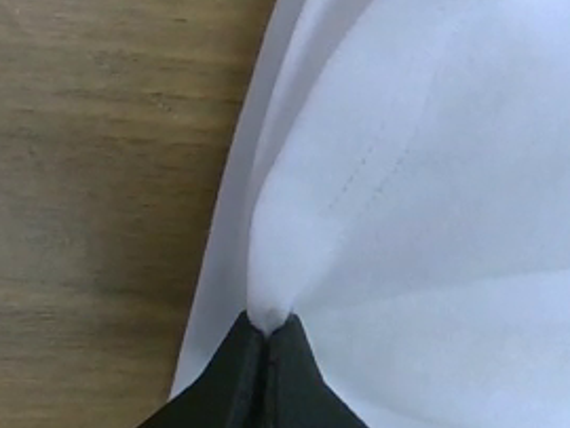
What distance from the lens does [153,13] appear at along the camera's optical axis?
0.135 metres

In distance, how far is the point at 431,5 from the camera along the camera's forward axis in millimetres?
129

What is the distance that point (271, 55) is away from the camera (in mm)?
135

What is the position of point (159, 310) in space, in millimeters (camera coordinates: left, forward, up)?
(23, 154, -18)

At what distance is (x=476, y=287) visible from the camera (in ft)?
0.480

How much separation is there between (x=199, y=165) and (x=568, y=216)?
0.064 metres

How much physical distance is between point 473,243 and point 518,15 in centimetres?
3.9

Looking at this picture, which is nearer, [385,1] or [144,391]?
[385,1]

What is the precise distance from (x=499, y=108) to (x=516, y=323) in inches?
1.58

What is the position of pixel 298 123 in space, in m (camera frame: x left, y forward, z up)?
(-0.002, 0.135, 0.015)

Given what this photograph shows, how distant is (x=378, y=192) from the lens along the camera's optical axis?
140mm

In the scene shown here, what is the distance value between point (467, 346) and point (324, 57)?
59 millimetres

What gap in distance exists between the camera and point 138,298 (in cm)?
15.3

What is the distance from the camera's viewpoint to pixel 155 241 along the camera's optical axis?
0.490ft

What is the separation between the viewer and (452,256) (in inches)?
5.66

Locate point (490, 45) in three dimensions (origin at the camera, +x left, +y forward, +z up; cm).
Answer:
(-3.3, 13.1, 2.7)

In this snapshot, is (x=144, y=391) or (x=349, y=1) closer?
(x=349, y=1)

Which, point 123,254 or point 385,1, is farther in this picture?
point 123,254

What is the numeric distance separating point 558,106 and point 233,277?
0.062 m

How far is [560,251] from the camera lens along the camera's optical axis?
0.470 feet

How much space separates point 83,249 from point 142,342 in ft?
0.071
